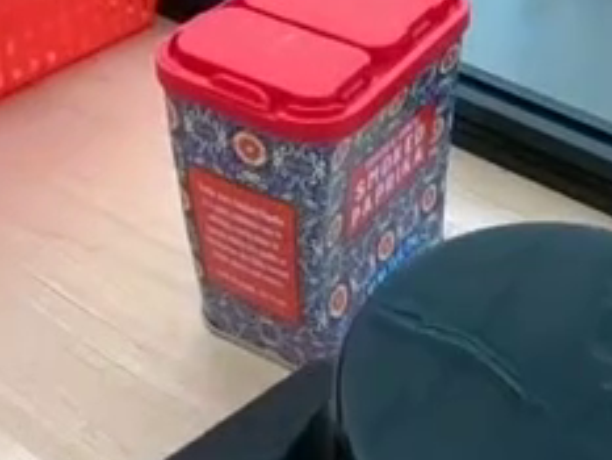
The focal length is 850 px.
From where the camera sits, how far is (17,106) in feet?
1.014

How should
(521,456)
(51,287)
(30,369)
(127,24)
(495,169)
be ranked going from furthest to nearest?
(127,24)
(495,169)
(51,287)
(30,369)
(521,456)

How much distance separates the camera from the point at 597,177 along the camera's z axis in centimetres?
25.5

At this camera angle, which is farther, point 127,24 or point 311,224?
point 127,24

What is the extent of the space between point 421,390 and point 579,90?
74.56 inches

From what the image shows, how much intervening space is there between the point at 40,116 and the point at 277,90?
16.0 centimetres

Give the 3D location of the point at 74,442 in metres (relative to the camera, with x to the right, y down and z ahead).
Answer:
(-0.052, 0.050, 0.207)

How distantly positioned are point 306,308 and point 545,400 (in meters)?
0.125

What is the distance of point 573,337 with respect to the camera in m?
0.078

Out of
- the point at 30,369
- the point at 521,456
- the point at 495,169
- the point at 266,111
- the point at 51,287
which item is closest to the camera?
the point at 521,456

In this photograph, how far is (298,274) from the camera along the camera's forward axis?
0.625 feet

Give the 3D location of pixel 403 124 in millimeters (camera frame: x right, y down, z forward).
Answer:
(22, -23, 188)

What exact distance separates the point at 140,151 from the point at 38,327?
76 mm

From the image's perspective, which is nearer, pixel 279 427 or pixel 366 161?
pixel 279 427

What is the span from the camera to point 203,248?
206 millimetres

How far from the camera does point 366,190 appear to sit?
187 millimetres

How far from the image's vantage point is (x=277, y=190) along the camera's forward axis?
0.178 m

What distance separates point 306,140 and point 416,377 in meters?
0.096

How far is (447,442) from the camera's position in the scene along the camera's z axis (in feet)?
0.236

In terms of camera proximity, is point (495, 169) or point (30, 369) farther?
point (495, 169)

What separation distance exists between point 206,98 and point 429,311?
0.340 feet

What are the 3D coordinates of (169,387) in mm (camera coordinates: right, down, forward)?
(-33, 39, 218)

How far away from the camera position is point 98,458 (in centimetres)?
20.4
